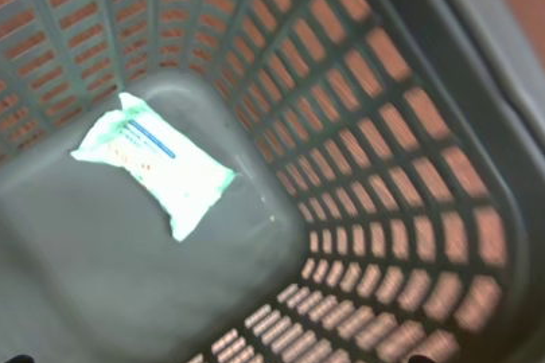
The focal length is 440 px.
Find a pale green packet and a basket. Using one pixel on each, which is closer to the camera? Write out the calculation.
Pale green packet: pixel (132, 141), depth: about 36.1 cm
Basket: pixel (409, 233), depth: about 27.1 cm
Compare the depths: 27.1 < 36.1
Closer to the camera: basket
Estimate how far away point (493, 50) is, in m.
0.170
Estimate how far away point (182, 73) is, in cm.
39.2
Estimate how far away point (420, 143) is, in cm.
22.7
